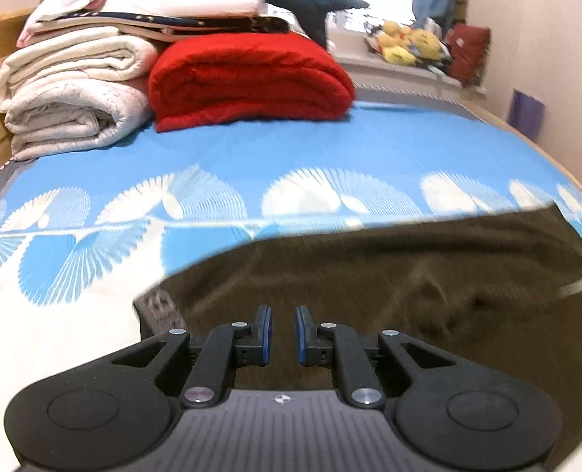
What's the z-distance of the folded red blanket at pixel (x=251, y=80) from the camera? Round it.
0.66 m
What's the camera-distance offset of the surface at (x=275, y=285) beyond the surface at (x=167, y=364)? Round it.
0.27 m
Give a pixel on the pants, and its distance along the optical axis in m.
(x=407, y=294), 0.31 m
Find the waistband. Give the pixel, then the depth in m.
(x=159, y=309), 0.28 m
